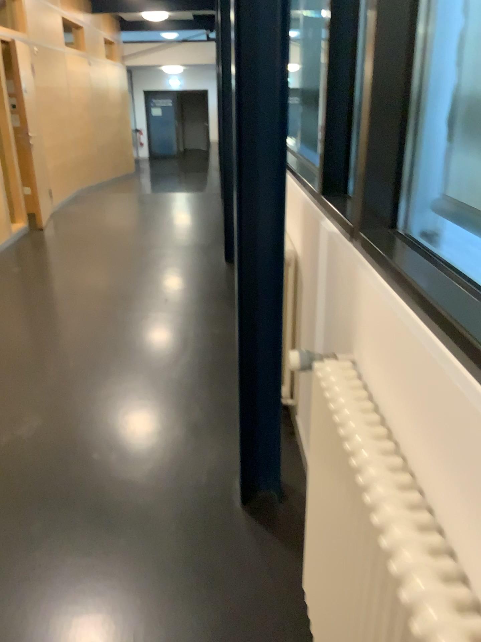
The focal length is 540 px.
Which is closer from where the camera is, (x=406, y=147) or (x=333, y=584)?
(x=333, y=584)

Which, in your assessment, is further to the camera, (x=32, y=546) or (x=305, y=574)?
(x=32, y=546)

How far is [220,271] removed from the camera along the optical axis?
15.3 ft

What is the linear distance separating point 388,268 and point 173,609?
1.23 m

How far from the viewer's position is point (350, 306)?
146cm

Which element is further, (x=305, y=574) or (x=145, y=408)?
(x=145, y=408)

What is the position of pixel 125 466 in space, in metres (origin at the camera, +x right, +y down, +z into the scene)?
(-0.49, 0.65, 2.29)

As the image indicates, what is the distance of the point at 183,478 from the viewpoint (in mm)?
2205

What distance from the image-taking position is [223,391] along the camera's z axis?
2.85 m

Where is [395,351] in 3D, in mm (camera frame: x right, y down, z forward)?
(305, 72, 1046)

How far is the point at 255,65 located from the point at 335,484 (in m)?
1.14

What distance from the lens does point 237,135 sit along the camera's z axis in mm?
1639

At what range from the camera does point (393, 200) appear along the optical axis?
1347 millimetres

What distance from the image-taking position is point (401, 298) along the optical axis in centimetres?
104

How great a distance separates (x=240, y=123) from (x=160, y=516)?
1422 mm

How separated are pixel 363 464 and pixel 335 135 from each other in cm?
123

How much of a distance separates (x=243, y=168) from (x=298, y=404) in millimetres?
989

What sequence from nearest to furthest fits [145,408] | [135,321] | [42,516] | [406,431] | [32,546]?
[406,431]
[32,546]
[42,516]
[145,408]
[135,321]

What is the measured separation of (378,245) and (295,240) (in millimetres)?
510

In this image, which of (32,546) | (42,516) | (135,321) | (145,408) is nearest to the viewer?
(32,546)

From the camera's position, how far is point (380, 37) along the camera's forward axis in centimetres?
122

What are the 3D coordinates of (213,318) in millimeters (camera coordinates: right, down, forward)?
(-186, 32, 3764)

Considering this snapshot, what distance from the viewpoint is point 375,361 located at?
1181 mm
